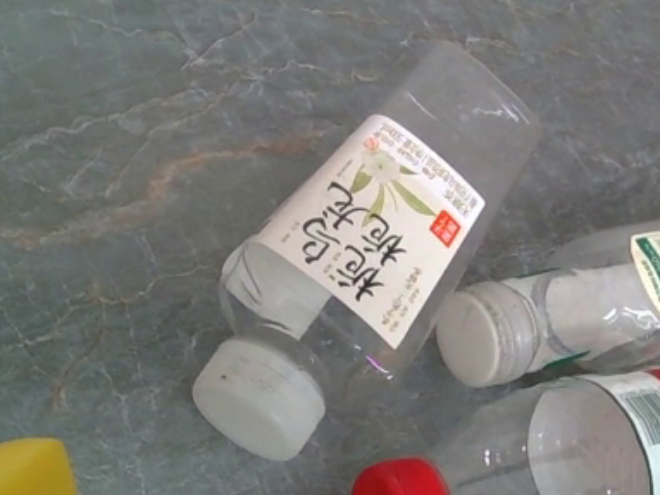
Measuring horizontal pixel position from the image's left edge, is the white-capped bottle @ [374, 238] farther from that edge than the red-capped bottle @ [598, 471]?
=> No.
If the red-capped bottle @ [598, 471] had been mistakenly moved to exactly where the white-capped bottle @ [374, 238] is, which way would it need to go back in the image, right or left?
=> Right.
